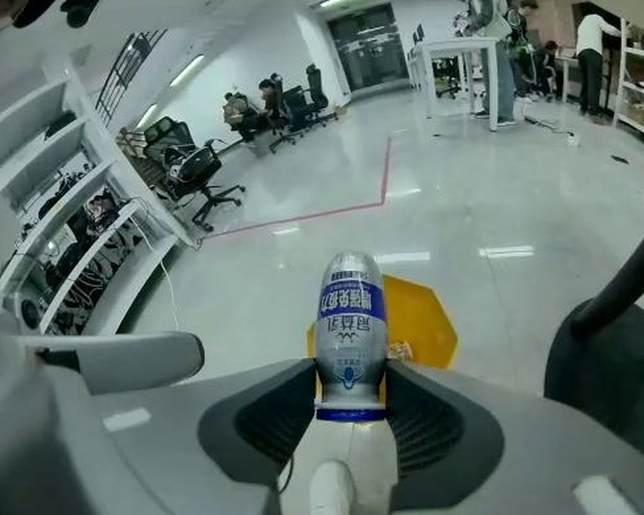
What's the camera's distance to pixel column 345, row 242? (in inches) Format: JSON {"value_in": 35}
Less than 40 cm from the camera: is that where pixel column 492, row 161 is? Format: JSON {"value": false}
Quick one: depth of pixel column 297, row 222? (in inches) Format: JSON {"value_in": 46}
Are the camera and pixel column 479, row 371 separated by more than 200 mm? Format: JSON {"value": true}
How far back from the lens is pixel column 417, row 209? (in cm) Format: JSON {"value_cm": 84}
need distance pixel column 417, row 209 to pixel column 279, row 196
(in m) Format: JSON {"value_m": 1.13}
